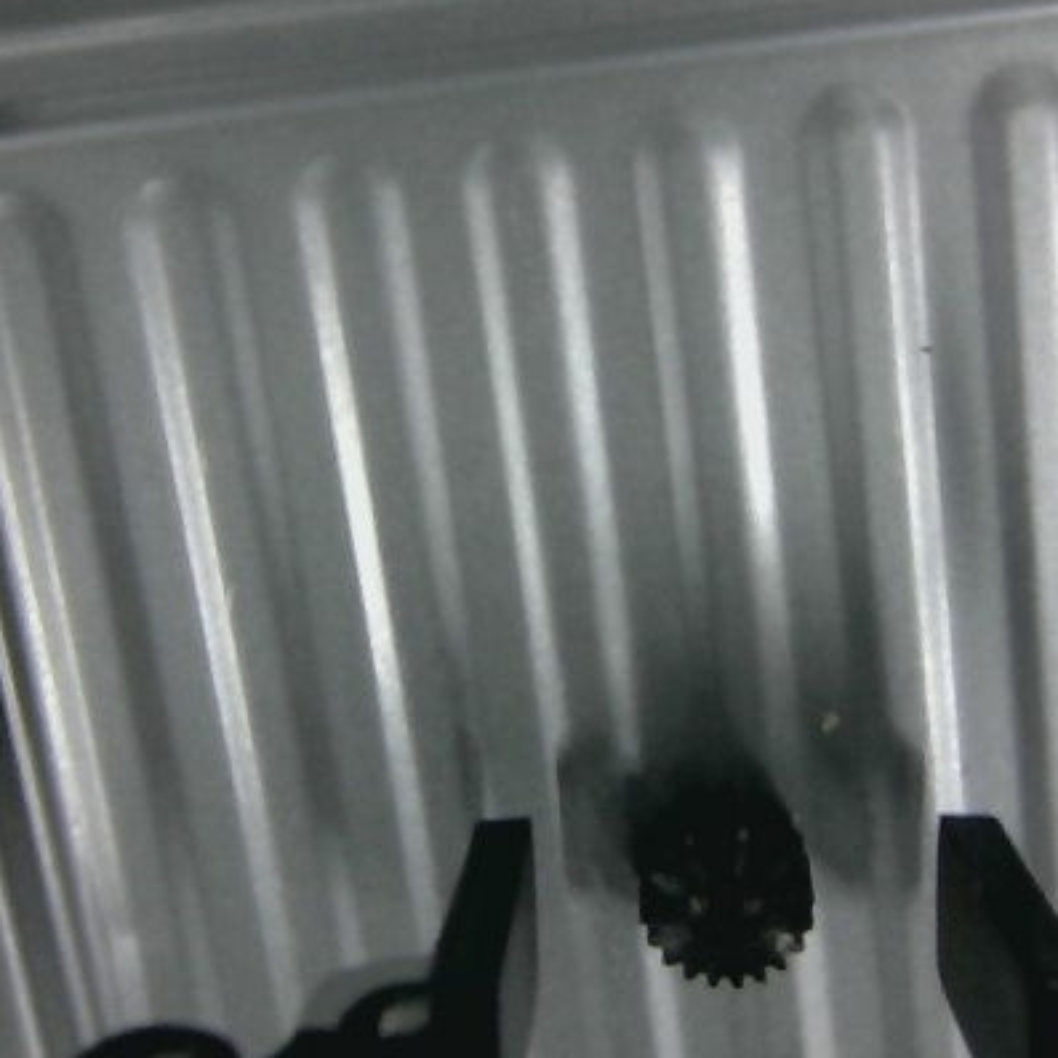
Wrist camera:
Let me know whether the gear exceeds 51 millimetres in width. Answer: No.
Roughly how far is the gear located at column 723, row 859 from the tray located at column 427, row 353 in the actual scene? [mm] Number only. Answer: 71
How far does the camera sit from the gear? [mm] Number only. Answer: 151
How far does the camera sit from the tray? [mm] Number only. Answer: 151
